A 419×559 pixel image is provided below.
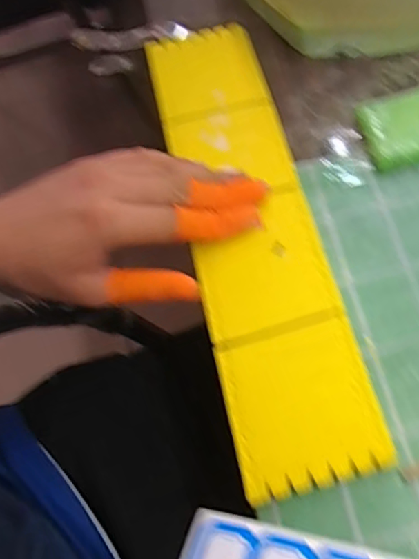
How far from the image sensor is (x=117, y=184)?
0.31 m

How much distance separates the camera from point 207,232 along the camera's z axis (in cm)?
32.5

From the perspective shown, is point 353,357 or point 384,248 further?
point 384,248

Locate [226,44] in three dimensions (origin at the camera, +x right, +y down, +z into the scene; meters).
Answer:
(0.014, -0.189, 0.402)

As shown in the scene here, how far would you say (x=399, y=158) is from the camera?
0.34 m

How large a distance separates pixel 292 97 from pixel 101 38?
18.7 cm

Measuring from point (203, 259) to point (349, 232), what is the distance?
0.10 metres

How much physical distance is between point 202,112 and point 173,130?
25 millimetres

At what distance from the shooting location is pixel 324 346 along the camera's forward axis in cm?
29.1

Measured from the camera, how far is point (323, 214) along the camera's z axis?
34.0 centimetres

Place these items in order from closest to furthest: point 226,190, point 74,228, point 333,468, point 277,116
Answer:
point 333,468, point 74,228, point 226,190, point 277,116

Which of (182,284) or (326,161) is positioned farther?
(326,161)

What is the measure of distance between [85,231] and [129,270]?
3.9 centimetres

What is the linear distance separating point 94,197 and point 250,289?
0.11 m

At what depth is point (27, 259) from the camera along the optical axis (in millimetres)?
309

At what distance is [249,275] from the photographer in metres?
0.32

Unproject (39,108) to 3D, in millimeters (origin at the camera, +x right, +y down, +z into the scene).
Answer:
(-468, -476, 1447)

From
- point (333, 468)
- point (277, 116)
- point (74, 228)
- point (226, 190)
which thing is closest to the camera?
point (333, 468)

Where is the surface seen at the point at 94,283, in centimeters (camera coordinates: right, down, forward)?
(-6.8, 0.2, 31.3)

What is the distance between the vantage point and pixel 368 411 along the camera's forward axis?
27.2 cm

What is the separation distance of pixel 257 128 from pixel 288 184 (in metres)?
0.05

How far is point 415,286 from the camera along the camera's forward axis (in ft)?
1.02

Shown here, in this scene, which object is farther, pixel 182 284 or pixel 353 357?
pixel 182 284
